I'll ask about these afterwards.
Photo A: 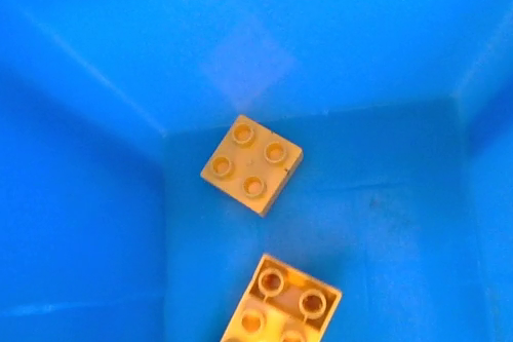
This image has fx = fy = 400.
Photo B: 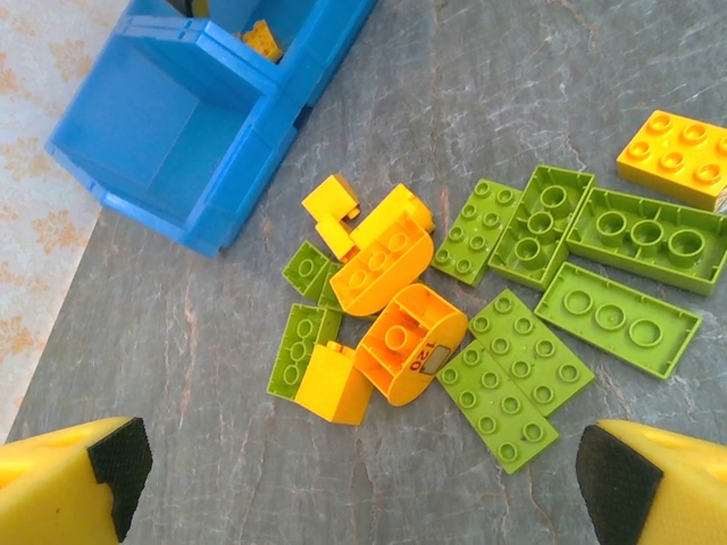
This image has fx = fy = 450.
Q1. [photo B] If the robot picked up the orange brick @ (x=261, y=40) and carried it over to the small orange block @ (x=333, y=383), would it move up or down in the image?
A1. down

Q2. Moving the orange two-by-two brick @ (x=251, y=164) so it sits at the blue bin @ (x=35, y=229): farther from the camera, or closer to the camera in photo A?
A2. closer

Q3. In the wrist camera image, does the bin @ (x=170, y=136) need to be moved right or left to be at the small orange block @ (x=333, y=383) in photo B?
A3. right

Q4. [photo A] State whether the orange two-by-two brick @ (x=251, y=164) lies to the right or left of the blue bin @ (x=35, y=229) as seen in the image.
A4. right

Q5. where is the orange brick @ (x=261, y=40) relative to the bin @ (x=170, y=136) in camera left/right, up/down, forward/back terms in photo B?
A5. 12.4 centimetres to the right, 8.0 centimetres up, 6.9 centimetres back

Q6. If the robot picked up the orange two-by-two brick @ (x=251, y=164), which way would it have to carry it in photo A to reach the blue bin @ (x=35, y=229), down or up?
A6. down

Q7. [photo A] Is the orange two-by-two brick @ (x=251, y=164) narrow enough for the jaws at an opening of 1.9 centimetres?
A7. no

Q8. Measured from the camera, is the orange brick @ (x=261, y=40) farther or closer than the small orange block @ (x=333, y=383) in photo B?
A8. farther

